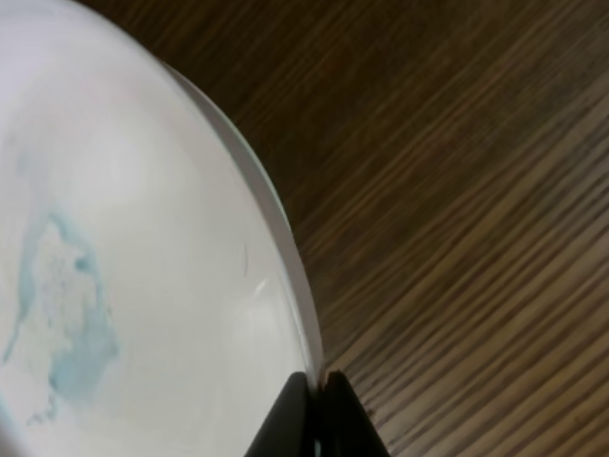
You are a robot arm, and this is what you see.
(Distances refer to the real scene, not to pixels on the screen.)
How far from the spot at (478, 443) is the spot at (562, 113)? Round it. Approximately 5 inches.
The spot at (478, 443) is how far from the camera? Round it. Approximately 7 inches.
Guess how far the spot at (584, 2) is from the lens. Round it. Approximately 5 inches.
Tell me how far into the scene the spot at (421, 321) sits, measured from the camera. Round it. Approximately 6 inches.
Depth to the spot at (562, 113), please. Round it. Approximately 6 inches.
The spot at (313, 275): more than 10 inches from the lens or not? No.
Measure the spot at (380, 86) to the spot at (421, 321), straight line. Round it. Approximately 3 inches.
